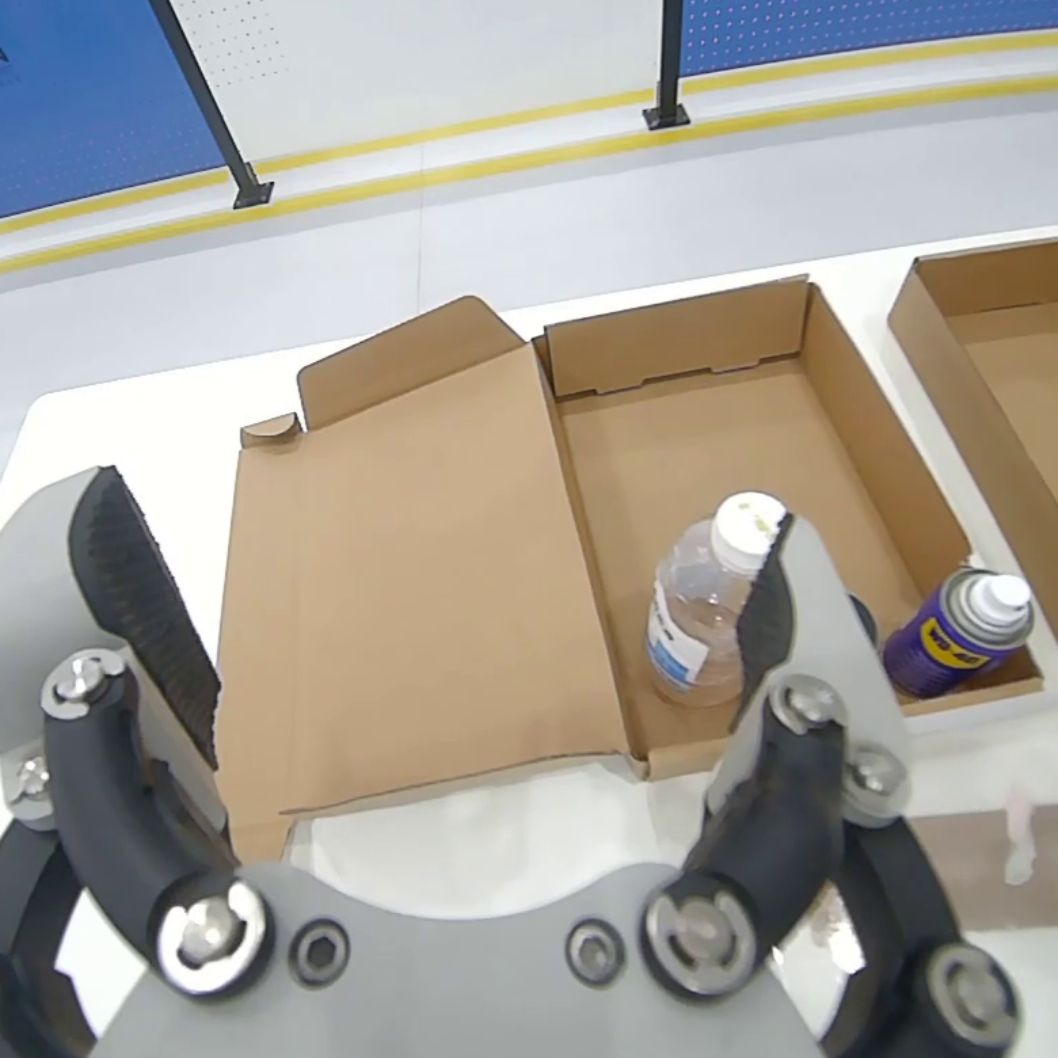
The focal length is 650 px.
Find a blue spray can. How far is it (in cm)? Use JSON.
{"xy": [962, 628], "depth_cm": 31.2}
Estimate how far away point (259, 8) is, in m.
1.879
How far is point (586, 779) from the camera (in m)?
0.395
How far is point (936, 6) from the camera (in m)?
1.931
